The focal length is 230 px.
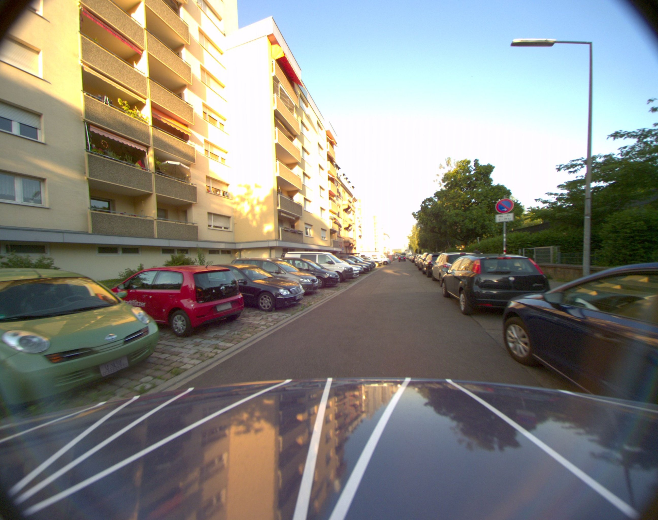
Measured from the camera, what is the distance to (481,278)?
17.0 ft

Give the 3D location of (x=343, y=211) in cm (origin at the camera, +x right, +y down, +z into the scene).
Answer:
(236, -906, 4111)

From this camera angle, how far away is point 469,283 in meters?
5.31

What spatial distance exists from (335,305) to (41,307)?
6768 mm

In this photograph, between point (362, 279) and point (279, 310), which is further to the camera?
point (362, 279)

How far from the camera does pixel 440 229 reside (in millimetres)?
30929

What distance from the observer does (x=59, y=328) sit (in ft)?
10.1

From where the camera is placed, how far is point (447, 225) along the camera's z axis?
27.2 m

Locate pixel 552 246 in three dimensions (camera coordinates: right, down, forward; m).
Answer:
(13.09, -0.96, 13.61)

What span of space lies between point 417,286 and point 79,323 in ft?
37.7

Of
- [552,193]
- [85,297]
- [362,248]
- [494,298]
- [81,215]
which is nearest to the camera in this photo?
[85,297]

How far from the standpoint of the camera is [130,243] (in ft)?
39.8

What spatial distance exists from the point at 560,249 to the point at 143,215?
974 inches

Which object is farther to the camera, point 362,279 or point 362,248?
point 362,248

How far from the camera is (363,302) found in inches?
331

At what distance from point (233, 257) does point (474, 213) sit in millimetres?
24871

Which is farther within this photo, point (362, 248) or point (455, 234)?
point (362, 248)

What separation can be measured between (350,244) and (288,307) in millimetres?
36672

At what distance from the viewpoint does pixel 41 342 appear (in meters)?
2.77

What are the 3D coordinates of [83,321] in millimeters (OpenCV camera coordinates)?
(-3583, 859, 3354)

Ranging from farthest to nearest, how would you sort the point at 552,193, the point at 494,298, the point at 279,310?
the point at 552,193 → the point at 279,310 → the point at 494,298

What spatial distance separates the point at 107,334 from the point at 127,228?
12214mm

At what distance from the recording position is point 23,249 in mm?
9414
